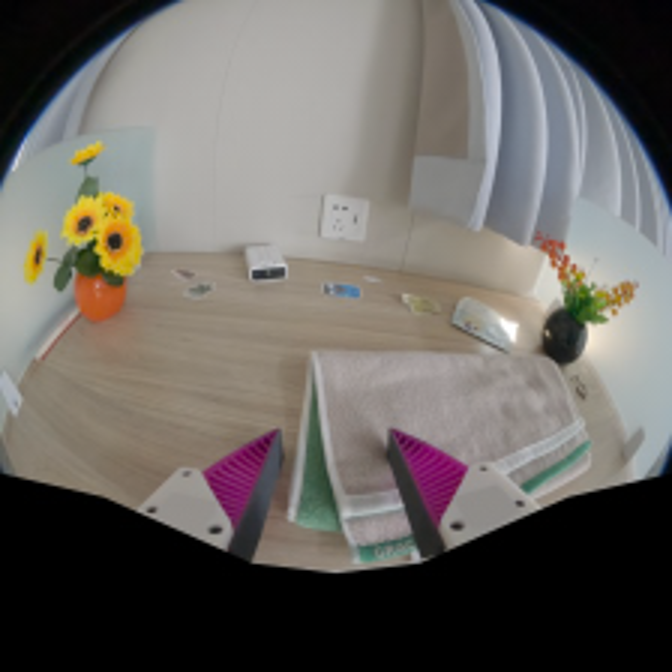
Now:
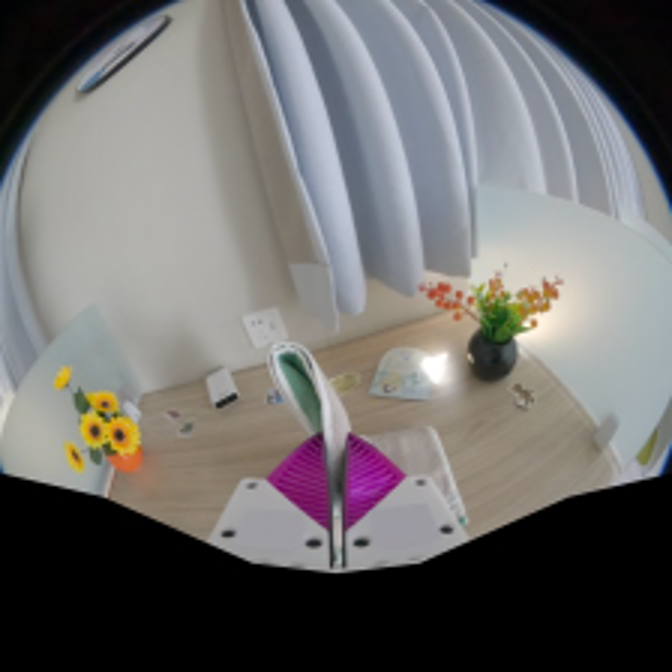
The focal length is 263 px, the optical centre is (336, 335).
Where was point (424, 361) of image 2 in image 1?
[500, 320]
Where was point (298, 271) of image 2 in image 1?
[426, 166]
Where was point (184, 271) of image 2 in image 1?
[288, 123]
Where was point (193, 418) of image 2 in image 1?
[212, 282]
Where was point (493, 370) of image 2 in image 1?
[563, 351]
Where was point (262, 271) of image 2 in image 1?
[374, 158]
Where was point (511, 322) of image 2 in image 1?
[594, 307]
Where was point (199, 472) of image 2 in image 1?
[200, 340]
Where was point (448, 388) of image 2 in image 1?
[524, 351]
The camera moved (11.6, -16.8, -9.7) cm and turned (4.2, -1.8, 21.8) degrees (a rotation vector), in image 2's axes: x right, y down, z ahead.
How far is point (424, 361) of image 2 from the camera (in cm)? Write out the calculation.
Same point in image 1: (500, 320)
Lens distortion: too large to triangulate
Estimated depth ≈ 52.2 cm
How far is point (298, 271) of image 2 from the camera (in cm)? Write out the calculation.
Same point in image 1: (426, 166)
Lens distortion: too large to triangulate
Estimated depth ≈ 44.4 cm
